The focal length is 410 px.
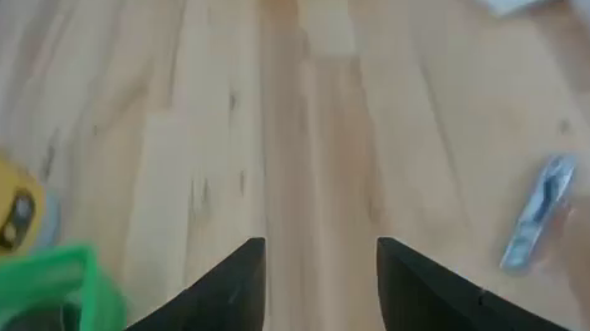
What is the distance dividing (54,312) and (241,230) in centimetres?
11.4

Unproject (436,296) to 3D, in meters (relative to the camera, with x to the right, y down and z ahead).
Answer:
(0.025, 0.024, 0.072)

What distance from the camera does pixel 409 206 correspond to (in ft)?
0.830

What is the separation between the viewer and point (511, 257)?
22.2 centimetres

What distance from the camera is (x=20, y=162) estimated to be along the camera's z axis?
32.9 cm

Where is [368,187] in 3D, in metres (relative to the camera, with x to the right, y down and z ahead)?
(0.048, 0.015, 0.265)

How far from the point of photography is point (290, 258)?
24.7 centimetres

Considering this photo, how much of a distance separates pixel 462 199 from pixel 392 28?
0.164m

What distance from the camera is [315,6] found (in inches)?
14.66

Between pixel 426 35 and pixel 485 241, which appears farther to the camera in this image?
pixel 426 35

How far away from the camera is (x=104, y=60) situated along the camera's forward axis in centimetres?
38.2

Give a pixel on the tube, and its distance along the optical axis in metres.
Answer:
(539, 211), 0.230 metres

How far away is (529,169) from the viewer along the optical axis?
0.253m

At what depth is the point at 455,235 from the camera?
0.238 metres

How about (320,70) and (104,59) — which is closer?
(320,70)

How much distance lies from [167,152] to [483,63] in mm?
246

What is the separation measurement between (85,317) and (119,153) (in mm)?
154

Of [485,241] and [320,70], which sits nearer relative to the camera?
[485,241]
